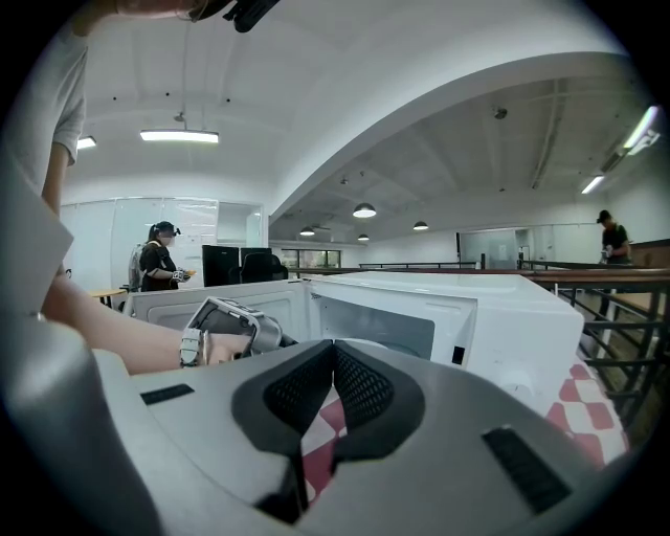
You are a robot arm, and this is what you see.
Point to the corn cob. I don't see the corn cob anywhere in the frame.
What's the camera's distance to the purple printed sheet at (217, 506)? I can't find the purple printed sheet in this picture.
Is the camera more than 0.08 m away from the microwave at (449, 313)? Write 1 for yes and 0 for no. 1
